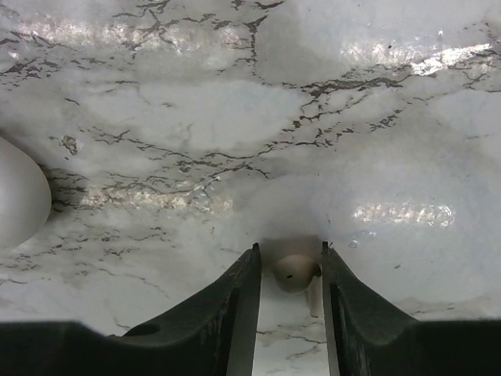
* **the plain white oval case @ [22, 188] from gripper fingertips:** 95 mm
